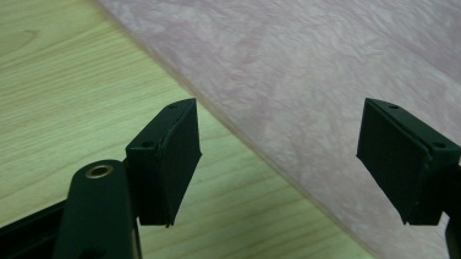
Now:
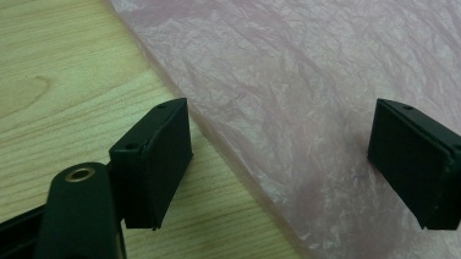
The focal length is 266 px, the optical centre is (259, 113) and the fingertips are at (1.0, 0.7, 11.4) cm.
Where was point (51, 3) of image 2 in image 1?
out of view
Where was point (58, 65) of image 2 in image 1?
[40, 22]
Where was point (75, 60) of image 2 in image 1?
[53, 19]
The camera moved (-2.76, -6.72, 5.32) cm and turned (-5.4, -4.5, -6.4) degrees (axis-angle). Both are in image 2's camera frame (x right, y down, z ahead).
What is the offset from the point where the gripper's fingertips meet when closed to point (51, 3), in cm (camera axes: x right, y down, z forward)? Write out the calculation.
Match in image 1: out of view, so can't triangulate
Depth by eye ≈ 13.2 cm
Right of the camera ≈ -10.4 cm
Down from the camera ≈ -5.6 cm
From the fingertips = (right, down, depth) - fingertips = (-10.4, -5.6, 13.2) - (1.0, 0.7, 11.4) = (-11.4, -6.3, 1.8) cm
Between the fingers? no
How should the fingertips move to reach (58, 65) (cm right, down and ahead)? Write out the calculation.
Match in image 1: (40, 22)
Lens distortion: small
Corrected for the turn = (40, 22) rotated by (5.4, 4.5, 6.4) degrees = (77, -23)
Shift in y = -23 - 65 = -88 px
Pixels from centre = -23 - 113 = -136 px
Depth = (focal length · move down - pixels from centre · move ahead) / shift = (266 · (-6.72) - (-136) · 5.32) / (-88) = (-1787.52 - (-723.52)) / (-88) = -1064 / (-88) = 12.1 cm
Right of the camera = (x - centre x) · depth / focal length = (58 - 259) · 12.1 / 266 = -9.1 cm
Down from the camera = (y - centre y) · depth / focal length = (65 - 113) · 12.1 / 266 = -2.2 cm
From the fingertips = (right, down, depth) - fingertips = (-9.1, -2.2, 12.1) - (1.0, 0.7, 11.4) = (-10.1, -2.9, 0.7) cm
Between the fingers? no
